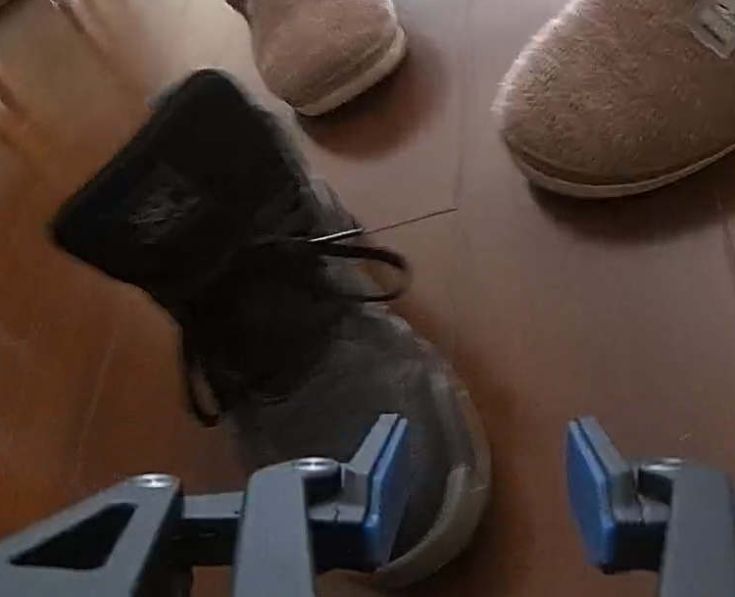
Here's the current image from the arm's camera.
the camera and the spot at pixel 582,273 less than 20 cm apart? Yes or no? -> no
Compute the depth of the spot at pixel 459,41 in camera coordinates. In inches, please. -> approximately 20.1 in
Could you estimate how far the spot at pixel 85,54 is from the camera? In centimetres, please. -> approximately 98.6 cm
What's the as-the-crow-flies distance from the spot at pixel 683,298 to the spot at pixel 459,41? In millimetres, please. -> approximately 282 mm
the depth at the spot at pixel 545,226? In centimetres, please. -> approximately 37.6 cm
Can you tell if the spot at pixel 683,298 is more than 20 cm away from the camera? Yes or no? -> yes
